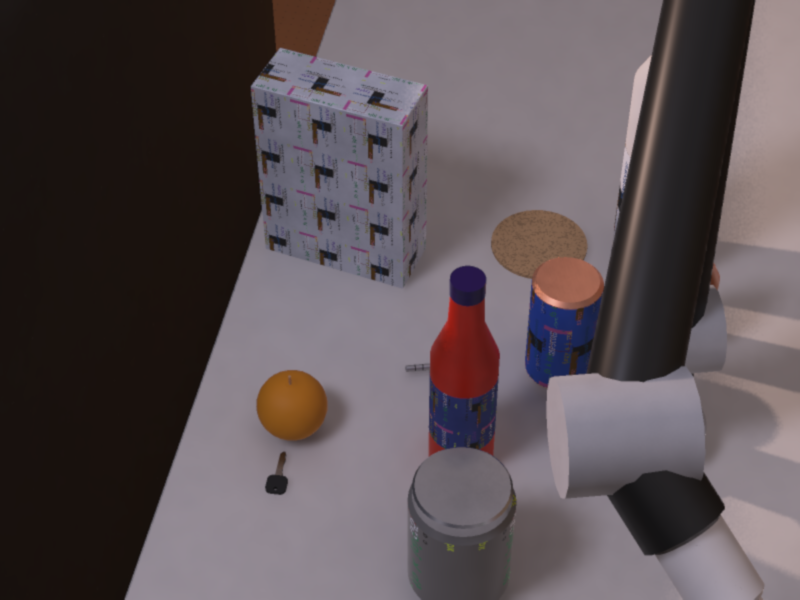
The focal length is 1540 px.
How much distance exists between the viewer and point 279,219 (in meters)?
1.566

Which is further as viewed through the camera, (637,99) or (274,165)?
(274,165)

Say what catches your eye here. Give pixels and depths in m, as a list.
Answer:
- bottle (464, 370): 1.295 m
- can (562, 318): 1.394 m

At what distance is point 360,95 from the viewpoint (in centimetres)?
144.0

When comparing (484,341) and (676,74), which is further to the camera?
(484,341)

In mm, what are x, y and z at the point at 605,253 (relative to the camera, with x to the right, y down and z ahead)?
(214, -48, 1601)

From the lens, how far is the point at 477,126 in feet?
5.718

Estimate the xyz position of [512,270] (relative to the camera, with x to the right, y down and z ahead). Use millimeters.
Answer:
(115, -30, 1579)

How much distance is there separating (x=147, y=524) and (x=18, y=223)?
2.551 feet

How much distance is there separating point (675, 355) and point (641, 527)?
10.6cm

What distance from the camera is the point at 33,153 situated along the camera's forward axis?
165.3 centimetres

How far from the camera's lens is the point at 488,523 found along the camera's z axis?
1215 mm

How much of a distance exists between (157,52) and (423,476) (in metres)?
0.990

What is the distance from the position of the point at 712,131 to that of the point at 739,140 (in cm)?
77.9

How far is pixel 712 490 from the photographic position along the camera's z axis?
0.927 meters

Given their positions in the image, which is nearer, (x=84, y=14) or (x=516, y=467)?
(x=516, y=467)

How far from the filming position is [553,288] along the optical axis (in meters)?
1.397

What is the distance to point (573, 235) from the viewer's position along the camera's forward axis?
5.295 ft
